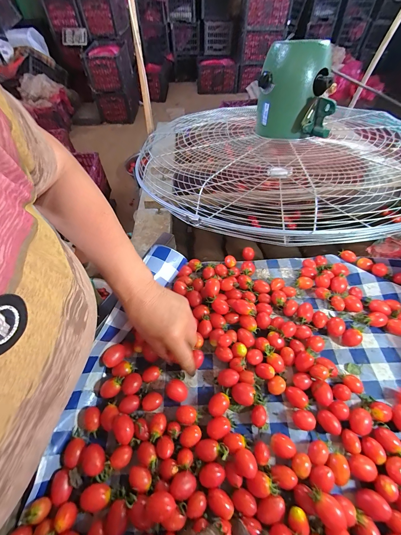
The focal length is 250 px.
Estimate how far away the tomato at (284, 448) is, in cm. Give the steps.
Endpoints: (270, 446), (295, 446)
Actual size ≈ 3.3 cm
Size in pixels = 295 − 270 = 25 px
Distance = focal length × actual size ÷ size in pixels = 250 × 3.3 ÷ 25 = 33.0 cm
